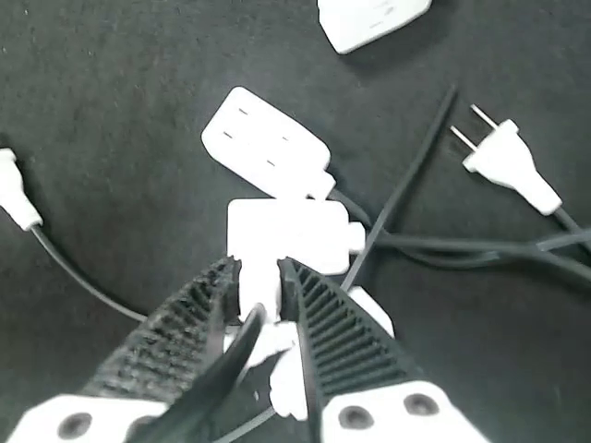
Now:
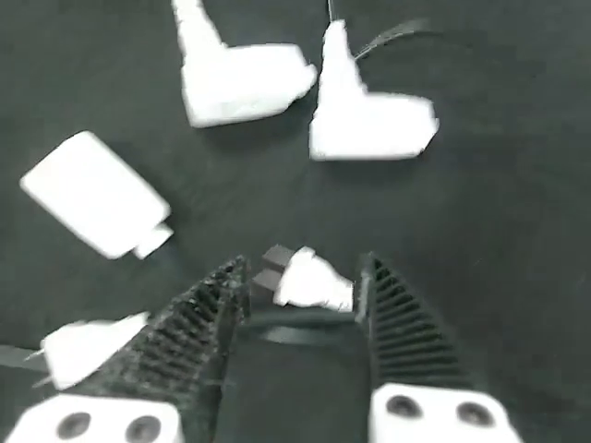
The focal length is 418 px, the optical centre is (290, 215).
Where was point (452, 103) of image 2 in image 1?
out of view
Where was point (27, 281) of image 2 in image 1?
[214, 253]
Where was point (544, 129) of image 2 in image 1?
out of view
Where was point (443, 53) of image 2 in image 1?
out of view
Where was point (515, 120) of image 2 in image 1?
out of view
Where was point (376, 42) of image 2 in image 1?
out of view
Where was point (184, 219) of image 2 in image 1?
[344, 161]
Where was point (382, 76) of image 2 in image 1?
out of view
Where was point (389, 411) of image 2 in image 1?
on the gripper
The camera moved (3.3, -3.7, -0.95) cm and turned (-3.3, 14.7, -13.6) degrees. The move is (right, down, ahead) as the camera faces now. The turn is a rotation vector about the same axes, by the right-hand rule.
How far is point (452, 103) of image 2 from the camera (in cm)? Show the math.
In image 1: out of view, so can't triangulate
Depth by eye ≈ 22.6 cm
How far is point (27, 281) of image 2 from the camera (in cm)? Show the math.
In image 1: (214, 253)
Lens distortion: small
With the camera's turn undone = (214, 253) rotated by (3.3, -14.7, 13.6) degrees = (92, 197)
Disparity in y = 197 - 281 = -84 px
Pixels from centre = 197 - 215 = -18 px
Depth = (focal length * move down - pixels from centre * move ahead) / disparity = (418 * (-3.7) - (-18) * (-0.95)) / (-84) = (-1546.6 - 17.1) / (-84) = -1563.7 / (-84) = 18.6 cm
